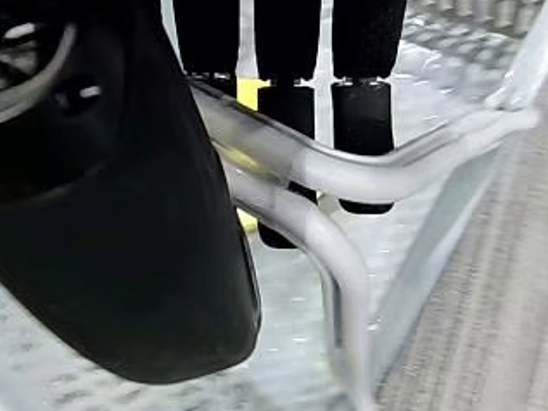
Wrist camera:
1. How far is the surface at (358, 75) from me, looking through this camera? (in m)
0.153
2. How far is the surface at (192, 118) from me, looking through this camera? (in m)
0.072
3. How far is the surface at (223, 266) from me, looking through this camera? (in m)
0.089
4. How far is the surface at (211, 190) from me, looking through this camera? (in m)
0.079
